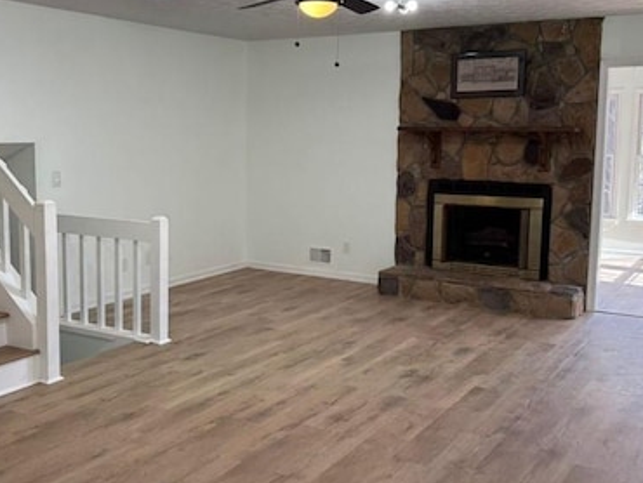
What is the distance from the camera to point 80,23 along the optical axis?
5764mm

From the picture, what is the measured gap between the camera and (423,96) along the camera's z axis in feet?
22.6

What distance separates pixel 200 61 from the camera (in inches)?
280

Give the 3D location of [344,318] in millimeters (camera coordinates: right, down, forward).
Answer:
(180, 611, 5986)

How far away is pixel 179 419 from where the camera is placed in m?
3.83

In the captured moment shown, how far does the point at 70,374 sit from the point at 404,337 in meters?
2.34

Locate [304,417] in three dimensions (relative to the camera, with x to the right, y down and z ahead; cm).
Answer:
(-9, 91, 392)

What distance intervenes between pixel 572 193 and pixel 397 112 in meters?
1.74

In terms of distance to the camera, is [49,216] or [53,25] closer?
[49,216]

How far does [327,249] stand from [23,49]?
354 cm

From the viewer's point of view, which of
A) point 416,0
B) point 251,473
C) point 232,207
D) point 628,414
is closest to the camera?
point 251,473

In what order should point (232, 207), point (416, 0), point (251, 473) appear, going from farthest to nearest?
1. point (232, 207)
2. point (416, 0)
3. point (251, 473)

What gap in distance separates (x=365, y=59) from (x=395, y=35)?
0.37 meters

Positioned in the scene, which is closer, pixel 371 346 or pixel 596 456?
pixel 596 456

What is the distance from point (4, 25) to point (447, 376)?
3894 mm

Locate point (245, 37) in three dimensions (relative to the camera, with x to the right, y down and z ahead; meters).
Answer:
(-0.76, -2.03, 7.36)

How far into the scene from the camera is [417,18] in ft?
19.9

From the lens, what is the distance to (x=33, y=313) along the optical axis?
171 inches

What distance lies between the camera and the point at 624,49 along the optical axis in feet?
19.8

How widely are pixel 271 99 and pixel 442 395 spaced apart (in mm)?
4303

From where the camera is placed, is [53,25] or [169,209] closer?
[53,25]

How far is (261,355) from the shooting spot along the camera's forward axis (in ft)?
16.3

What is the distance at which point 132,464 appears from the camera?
10.9ft
